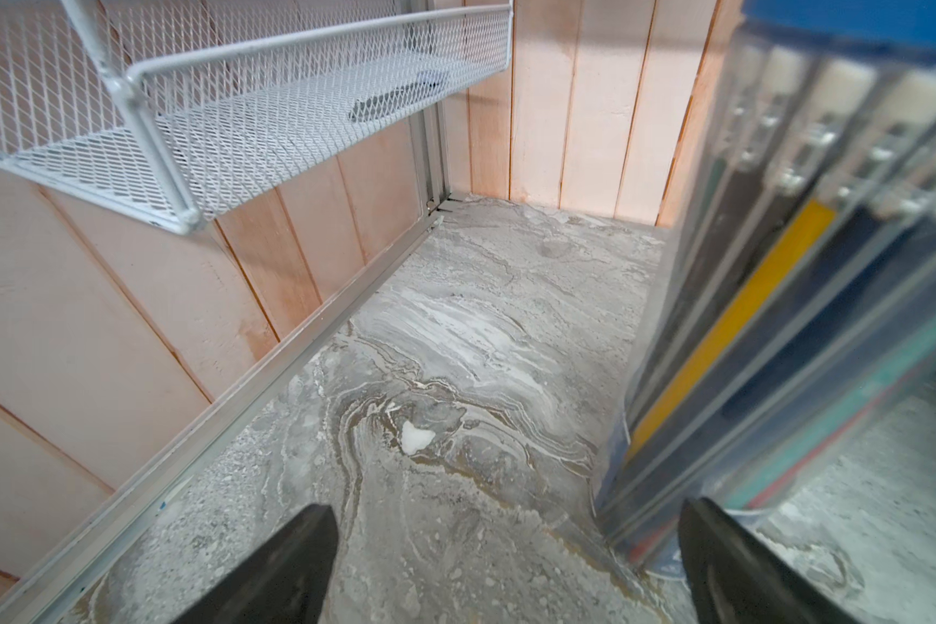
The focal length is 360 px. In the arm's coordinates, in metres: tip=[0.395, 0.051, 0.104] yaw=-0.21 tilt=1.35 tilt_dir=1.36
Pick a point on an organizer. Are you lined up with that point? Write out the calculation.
Organizer: at (179, 90)
Spot straight below the gripper: (508, 612)
Offset right in the picture: about -0.102 m
Offset up in the picture: about 0.084 m
Picture right, in the arm's axes = (cos(yaw), sin(yaw)) = (cos(-0.21), sin(-0.21)) = (0.978, -0.208)
Picture up, in the arm's axes = (-sin(yaw), cos(yaw)) = (0.208, 0.978)
Move = offset right * picture right + offset up * picture up = -0.102 * (0.978, -0.208) + 0.084 * (0.208, 0.978) = (-0.082, 0.103) m
Goal = tip + move = (0.395, 0.051) + (-0.082, 0.103) = (0.313, 0.154) m
Distance to move = sqrt((-0.082)^2 + 0.103^2) = 0.132 m
Lined up (within 0.02 m)? 0.132 >= 0.02, so no
